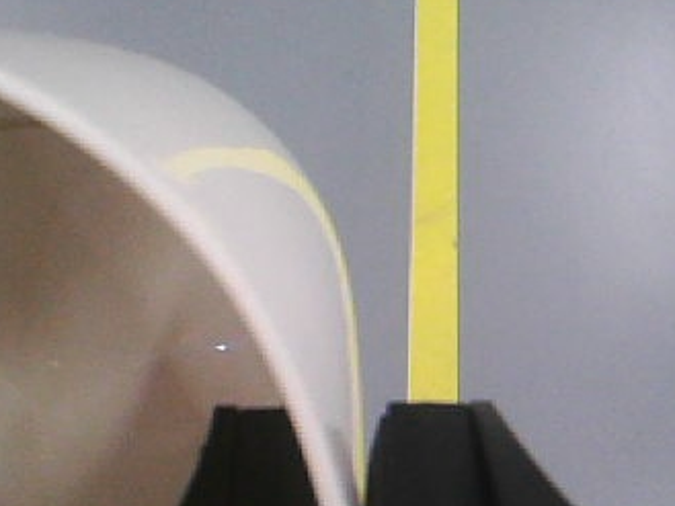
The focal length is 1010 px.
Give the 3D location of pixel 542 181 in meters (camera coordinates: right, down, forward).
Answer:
(0.247, -0.087, 1.217)

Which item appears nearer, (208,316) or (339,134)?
(208,316)

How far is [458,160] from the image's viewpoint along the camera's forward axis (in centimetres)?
124.3

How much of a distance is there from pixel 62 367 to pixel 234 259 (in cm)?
11.5

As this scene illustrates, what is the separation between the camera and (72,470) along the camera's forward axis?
19.4 centimetres

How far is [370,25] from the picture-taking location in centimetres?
134.3

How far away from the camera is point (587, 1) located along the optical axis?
1330 mm

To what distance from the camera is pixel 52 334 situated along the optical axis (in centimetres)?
19.5

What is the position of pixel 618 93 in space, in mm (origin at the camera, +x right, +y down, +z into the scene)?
(352, -201, 1261)

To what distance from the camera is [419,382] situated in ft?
3.712

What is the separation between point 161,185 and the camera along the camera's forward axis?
3.57 inches

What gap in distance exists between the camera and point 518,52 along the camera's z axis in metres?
1.304

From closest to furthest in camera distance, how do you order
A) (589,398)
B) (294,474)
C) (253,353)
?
(294,474) < (253,353) < (589,398)

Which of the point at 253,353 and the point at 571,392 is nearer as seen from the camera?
the point at 253,353

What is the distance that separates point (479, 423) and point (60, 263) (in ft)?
0.355

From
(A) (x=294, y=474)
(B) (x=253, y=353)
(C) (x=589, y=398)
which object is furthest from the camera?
(C) (x=589, y=398)

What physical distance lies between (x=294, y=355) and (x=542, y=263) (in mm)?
1105

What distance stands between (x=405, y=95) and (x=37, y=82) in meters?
1.216

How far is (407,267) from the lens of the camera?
46.71 inches

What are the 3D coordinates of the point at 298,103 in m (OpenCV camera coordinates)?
(-0.050, -0.193, 1.298)

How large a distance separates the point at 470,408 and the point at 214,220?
0.036 meters

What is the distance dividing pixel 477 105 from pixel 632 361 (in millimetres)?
377

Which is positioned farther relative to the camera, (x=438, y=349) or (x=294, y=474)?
(x=438, y=349)
